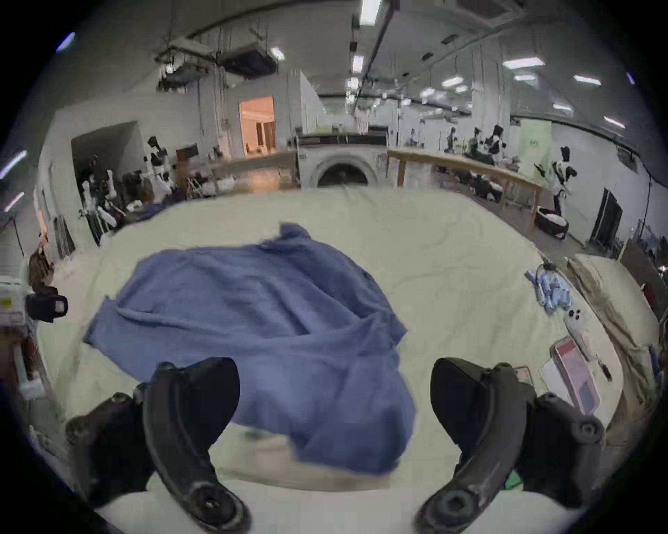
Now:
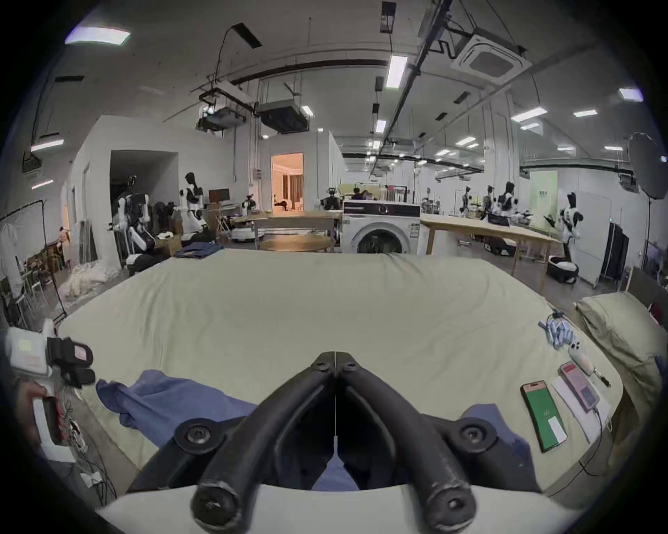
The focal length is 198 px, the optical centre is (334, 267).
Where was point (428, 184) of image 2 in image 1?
[412, 125]
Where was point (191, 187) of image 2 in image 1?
[155, 150]
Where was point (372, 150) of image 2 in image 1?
[351, 90]
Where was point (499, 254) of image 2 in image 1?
[484, 198]
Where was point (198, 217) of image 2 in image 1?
[166, 179]
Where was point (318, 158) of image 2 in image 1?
[289, 100]
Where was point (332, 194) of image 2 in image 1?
[298, 133]
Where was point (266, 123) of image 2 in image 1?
[231, 71]
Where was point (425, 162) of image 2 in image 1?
[409, 102]
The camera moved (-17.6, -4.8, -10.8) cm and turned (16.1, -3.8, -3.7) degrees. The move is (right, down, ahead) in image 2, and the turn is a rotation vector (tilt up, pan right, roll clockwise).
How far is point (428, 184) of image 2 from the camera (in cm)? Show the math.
In image 1: (412, 125)
Lens distortion: too large to triangulate
Estimated depth ≈ 673.0 cm
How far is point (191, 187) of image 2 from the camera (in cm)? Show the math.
In image 1: (155, 150)
Lens distortion: too large to triangulate
Estimated depth ≈ 291.0 cm
